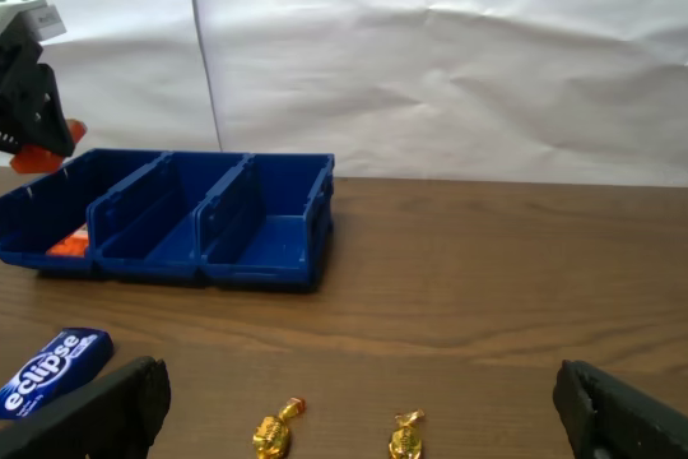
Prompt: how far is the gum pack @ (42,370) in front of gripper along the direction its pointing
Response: 4.8 inches

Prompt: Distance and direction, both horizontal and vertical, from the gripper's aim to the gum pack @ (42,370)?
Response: 8.6 inches left, 5.4 inches down

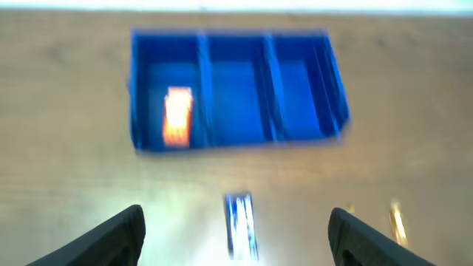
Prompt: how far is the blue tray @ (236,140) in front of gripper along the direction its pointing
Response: 10.6 inches

